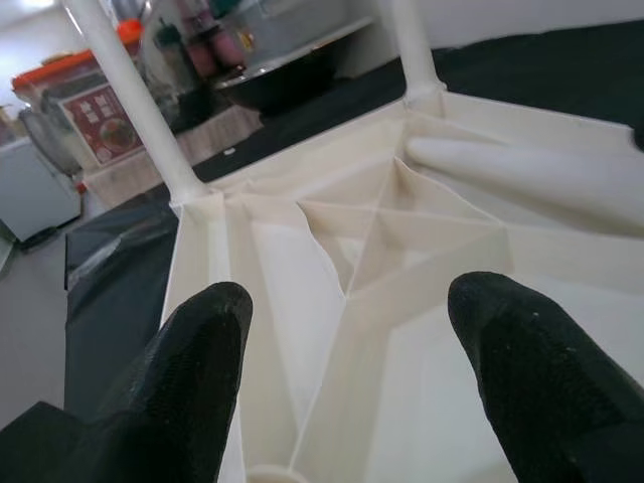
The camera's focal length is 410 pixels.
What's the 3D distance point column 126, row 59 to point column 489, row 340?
Close to 41.8 centimeters.
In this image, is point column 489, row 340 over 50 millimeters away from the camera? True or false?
true
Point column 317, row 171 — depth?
43.5 centimeters or so.
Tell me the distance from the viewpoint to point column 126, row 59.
About 38.2 centimeters.
